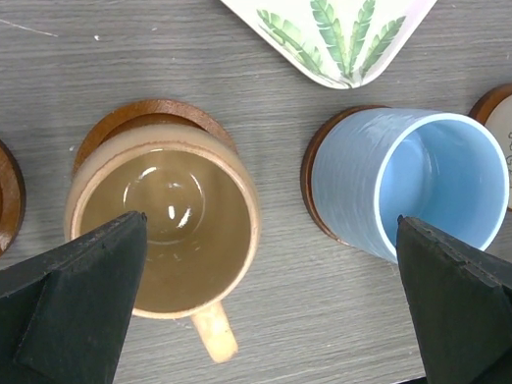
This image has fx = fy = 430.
Operator: Side of the light blue ribbed mug at 411,162 with respect to the end effector: left or right?
Robot: right
Operator: How far to the side of the end effector does the tan ceramic mug at 160,169 lie in centimetres? No need to be exact. Spell it out.
Robot: left by seven centimetres
Operator: Looking at this photo, what's the depth of the tan ceramic mug at 160,169 in centimetres? No need to be exact. Spell it out.
Robot: twenty-seven centimetres
Operator: In the direction the gripper is pointing, how far off is the light blue ribbed mug at 411,162 in centimetres? No need to be exact. Spell it out.
Robot: thirteen centimetres
